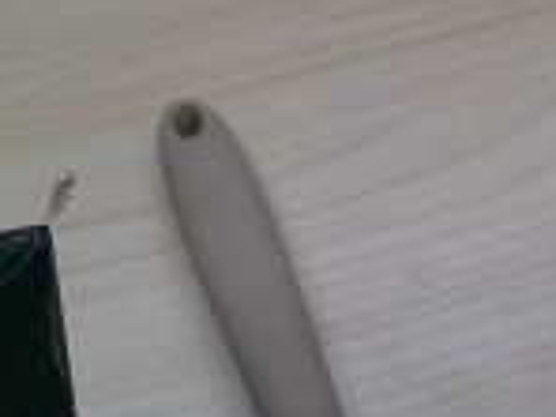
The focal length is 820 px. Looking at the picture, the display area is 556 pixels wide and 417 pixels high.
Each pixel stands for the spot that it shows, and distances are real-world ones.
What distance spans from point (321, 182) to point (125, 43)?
8.5cm

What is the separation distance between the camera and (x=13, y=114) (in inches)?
10.21

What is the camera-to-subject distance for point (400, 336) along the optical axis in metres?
0.199

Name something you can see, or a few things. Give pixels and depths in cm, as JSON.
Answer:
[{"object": "skimmer spoon", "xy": [294, 415], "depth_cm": 17.7}]

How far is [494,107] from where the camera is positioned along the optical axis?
237 mm

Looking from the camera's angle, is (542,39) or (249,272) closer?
(249,272)

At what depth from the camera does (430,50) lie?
0.252 metres

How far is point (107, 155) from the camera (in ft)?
0.806

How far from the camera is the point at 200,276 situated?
20.7 centimetres

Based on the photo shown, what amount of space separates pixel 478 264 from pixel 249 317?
61 mm

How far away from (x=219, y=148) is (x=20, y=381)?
141 millimetres

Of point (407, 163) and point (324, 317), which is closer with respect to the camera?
point (324, 317)

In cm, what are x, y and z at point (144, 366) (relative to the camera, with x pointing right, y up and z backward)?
(-3.2, -3.9, -20.5)

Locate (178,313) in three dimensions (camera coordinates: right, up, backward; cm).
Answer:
(-2.5, -2.7, -21.3)

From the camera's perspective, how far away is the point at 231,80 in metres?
0.256

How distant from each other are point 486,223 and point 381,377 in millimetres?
52

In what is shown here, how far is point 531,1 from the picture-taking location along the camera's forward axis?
25.9 cm

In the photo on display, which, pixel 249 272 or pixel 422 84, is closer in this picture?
pixel 249 272
